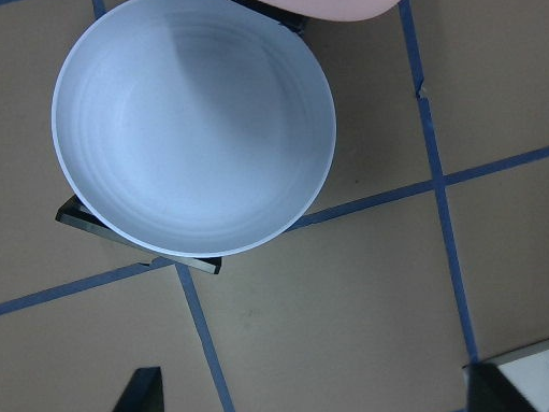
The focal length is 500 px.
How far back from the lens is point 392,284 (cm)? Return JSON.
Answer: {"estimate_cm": 46.3}
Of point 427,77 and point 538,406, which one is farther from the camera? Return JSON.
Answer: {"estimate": "point 538,406"}
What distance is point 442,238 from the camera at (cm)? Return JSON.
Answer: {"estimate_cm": 46.1}
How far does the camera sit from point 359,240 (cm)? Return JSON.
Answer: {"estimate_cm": 45.0}
